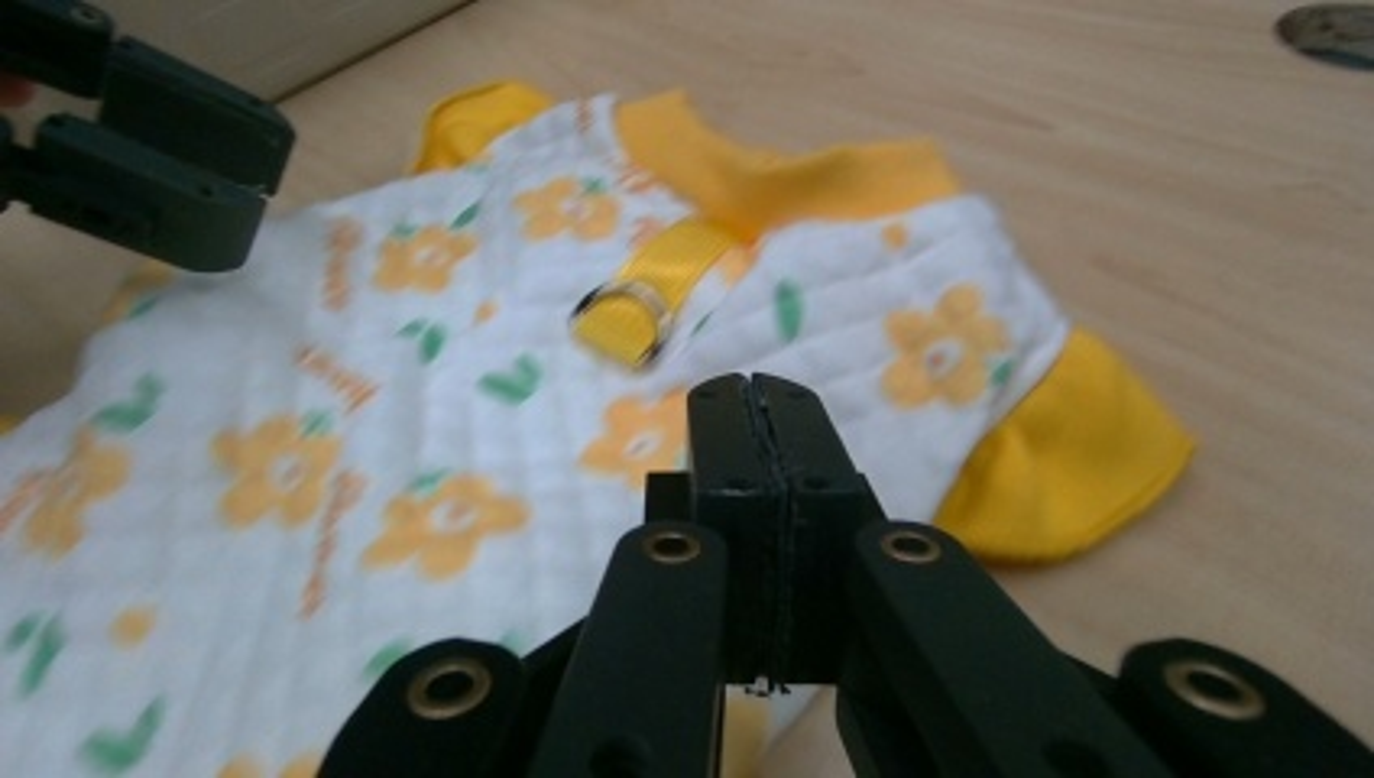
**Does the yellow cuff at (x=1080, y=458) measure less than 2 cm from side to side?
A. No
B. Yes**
A.

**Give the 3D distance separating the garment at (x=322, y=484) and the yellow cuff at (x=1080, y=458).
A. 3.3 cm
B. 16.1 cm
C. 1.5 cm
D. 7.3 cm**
B.

